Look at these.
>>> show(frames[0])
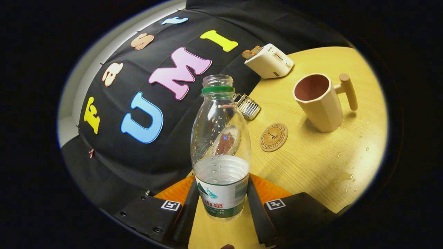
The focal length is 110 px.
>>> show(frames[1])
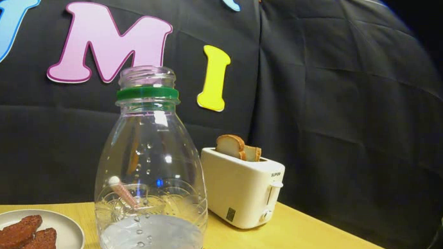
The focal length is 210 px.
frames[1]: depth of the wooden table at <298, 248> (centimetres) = 34.7
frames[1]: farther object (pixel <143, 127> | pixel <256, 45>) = pixel <256, 45>
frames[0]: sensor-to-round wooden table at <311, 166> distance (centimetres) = 16.9
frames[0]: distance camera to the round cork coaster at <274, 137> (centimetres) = 30.2
